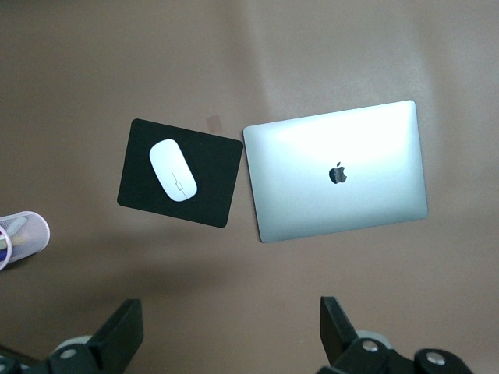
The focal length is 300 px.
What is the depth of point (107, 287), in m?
0.568
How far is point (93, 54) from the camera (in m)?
0.534
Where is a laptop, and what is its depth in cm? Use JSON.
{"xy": [330, 173], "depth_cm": 53.3}
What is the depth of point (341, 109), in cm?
53.0
